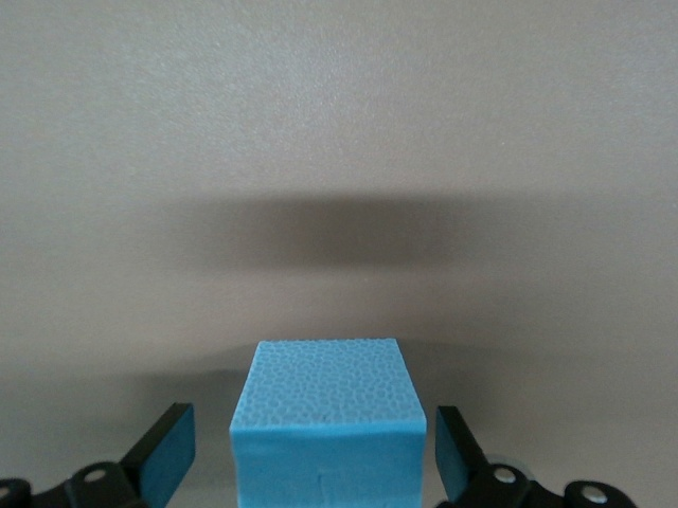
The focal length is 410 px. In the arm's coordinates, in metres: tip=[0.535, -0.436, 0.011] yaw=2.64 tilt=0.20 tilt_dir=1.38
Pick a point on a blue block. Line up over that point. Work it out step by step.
Blue block: at (328, 424)
Where the gripper would land: (316, 413)
Gap right in the image ≈ 0.005 m
Gap up in the image ≈ 0.021 m (as if seen from straight overhead; perspective puts the point's pixel below the landing spot)
Image right, in the arm's axes = (cos(yaw), sin(yaw)) = (cos(2.64), sin(2.64)) = (-0.877, 0.481)
Image up, in the arm's axes = (-sin(yaw), cos(yaw)) = (-0.481, -0.877)
Move = gap right × image right + gap up × image up = 0.005 × (-0.877, 0.481) + 0.021 × (-0.481, -0.877) = (-0.014, -0.016) m
Target = tip + move = (0.535, -0.436) + (-0.014, -0.016) = (0.521, -0.452) m
Distance to move = √((-0.014)² + (-0.016)²) = 0.021 m
Already lined up (within 0.02 m)? 0.021 ≥ 0.02, so no
